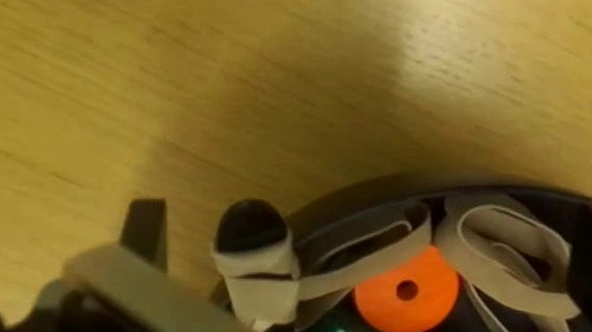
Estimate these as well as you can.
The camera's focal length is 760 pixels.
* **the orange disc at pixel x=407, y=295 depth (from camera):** 242 mm
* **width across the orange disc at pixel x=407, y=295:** 32 mm
